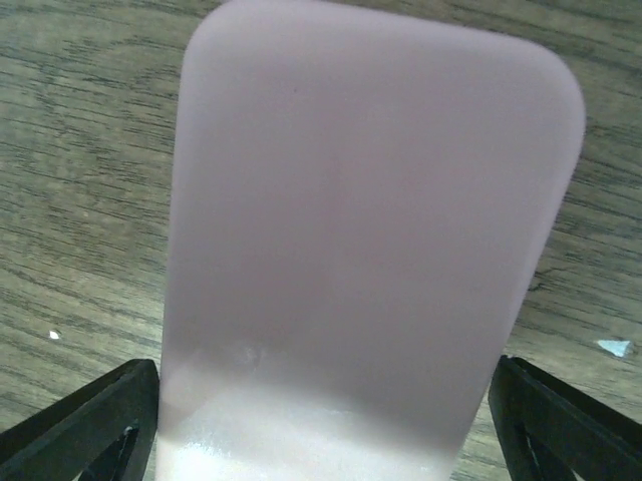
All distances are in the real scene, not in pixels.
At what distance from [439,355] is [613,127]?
0.065 m

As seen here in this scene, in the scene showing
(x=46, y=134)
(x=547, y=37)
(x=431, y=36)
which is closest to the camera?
(x=431, y=36)

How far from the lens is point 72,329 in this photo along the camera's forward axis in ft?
0.403

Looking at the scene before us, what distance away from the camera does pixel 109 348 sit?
0.404 ft

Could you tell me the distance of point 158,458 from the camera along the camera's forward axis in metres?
0.093

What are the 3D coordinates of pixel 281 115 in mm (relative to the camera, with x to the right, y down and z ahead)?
(-6, -21, 65)

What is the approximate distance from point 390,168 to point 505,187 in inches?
0.75

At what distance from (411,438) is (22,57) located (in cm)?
13.0

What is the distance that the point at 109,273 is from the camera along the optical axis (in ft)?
0.376

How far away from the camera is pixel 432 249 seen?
69mm

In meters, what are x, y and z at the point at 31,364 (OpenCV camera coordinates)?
(-0.096, 0.041, 0.129)

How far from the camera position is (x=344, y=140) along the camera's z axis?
0.065 m

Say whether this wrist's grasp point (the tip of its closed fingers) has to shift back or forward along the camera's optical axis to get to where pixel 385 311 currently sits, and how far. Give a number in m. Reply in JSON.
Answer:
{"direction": "back", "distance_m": 0.022}

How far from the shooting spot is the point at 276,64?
0.207ft

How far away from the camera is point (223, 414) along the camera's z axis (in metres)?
0.085

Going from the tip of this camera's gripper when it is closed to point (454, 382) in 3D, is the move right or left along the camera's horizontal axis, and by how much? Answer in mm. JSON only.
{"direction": "right", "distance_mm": 25}

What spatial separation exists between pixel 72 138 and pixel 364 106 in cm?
8.3

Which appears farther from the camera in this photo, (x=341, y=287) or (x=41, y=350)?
(x=41, y=350)

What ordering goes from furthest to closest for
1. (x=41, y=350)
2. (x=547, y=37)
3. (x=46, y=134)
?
(x=41, y=350) > (x=46, y=134) > (x=547, y=37)

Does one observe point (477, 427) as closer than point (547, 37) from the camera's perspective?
No

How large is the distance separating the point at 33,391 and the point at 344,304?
12.5 centimetres

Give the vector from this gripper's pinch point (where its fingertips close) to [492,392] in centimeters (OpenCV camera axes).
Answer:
(4.1, 0.3, 0.1)

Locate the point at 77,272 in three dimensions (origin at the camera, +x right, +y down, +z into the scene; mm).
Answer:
(-72, 9, 116)

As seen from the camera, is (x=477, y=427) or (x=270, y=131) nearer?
(x=270, y=131)

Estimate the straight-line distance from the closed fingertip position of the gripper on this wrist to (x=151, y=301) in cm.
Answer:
5.8

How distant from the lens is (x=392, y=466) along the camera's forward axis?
0.084 m

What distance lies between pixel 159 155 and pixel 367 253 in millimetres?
64
